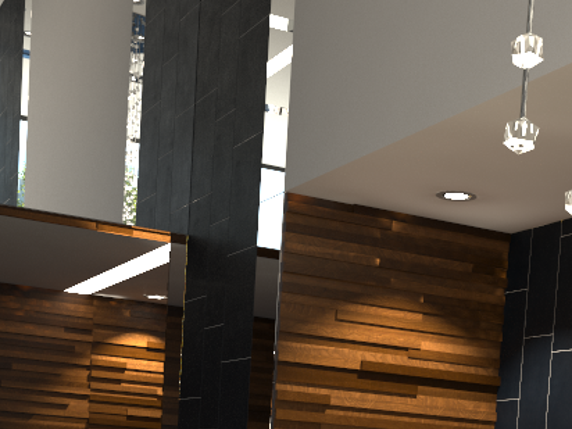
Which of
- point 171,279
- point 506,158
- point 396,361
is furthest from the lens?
point 171,279

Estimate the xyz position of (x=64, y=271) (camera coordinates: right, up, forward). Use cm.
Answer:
(-157, -41, 893)

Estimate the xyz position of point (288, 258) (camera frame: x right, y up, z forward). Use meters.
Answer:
(0.01, -0.21, 5.97)

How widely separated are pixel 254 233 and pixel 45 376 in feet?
13.1

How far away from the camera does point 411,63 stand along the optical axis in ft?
16.5

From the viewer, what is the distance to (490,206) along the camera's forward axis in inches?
235

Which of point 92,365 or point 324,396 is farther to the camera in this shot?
point 92,365

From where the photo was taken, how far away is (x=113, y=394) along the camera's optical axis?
32.5 feet

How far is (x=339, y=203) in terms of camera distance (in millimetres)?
6135

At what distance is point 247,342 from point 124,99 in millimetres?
1740

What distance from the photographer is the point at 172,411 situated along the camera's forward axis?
7.15 m

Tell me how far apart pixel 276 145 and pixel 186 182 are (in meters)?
1.24

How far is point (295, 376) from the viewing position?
5.88m

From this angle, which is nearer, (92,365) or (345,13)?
(345,13)

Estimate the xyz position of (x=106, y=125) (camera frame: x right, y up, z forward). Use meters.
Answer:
(-0.99, 0.45, 7.17)

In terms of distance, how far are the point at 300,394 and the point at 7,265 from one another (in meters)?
3.68

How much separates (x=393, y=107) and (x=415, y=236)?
50.9 inches

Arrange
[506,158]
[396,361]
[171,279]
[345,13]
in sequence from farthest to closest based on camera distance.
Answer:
[171,279]
[396,361]
[345,13]
[506,158]

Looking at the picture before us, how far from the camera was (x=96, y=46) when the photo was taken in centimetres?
723

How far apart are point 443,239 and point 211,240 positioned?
52.2 inches

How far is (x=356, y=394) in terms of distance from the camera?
601 centimetres

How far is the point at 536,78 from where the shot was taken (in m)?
4.20

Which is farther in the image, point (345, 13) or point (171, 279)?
point (171, 279)
